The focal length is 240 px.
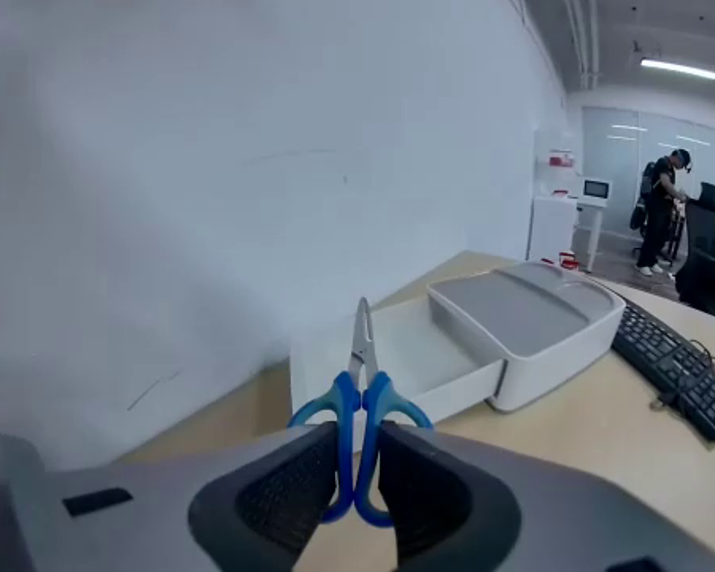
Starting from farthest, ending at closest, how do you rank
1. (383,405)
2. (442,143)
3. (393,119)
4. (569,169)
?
1. (569,169)
2. (442,143)
3. (393,119)
4. (383,405)

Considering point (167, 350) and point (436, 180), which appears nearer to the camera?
point (167, 350)

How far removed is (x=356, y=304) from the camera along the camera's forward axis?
466 millimetres

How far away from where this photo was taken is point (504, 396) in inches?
8.41

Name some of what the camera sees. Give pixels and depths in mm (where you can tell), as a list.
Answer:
- black keyboard (674,366)
- white open box (412,356): 313 mm

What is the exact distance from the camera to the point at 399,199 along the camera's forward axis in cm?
49.2

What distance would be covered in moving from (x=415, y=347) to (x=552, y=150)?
1677 mm

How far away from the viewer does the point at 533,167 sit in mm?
1269

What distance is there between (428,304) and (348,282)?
6.12 inches

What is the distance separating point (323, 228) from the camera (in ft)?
1.26

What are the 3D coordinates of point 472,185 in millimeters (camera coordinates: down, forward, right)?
(-336, 717, 374)

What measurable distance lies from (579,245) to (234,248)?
3802 mm

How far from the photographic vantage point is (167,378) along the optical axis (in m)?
0.26

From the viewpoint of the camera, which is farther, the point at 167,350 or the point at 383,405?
the point at 167,350

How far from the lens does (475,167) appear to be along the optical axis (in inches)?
28.04

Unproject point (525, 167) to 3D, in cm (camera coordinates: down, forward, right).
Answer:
(-69.1, 113.8, 94.4)

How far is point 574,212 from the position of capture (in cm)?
118.3

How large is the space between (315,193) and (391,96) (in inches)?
10.91
